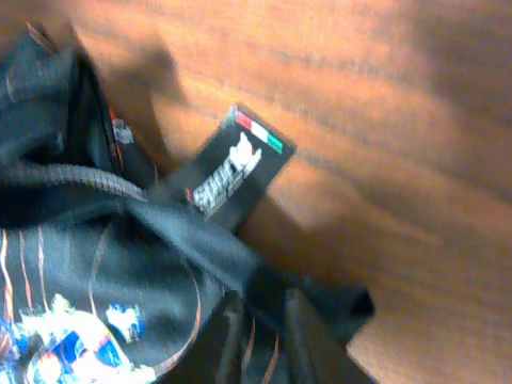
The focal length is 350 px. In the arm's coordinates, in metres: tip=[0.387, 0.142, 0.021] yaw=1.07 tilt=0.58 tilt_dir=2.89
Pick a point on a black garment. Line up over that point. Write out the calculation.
Black garment: pixel (83, 273)
Spot straight below the gripper: (274, 298)
Gap right in the picture ~ -0.069 m
Gap up in the picture ~ 0.008 m
Picture right, in the arm's axes = (cos(yaw), sin(yaw)) = (cos(1.07), sin(1.07)) = (0.480, 0.877)
Picture up, in the arm's axes = (-sin(yaw), cos(yaw)) = (-0.877, 0.480)
Move = gap right * picture right + gap up * picture up = -0.069 * (0.480, 0.877) + 0.008 * (-0.877, 0.480) = (-0.040, -0.057) m
Goal = tip + move = (0.387, 0.142) + (-0.040, -0.057) = (0.347, 0.085) m
Distance to move = sqrt((-0.040)**2 + (-0.057)**2) = 0.070 m
Lined up to begin with (within 0.02 m)? 0.070 >= 0.02, so no
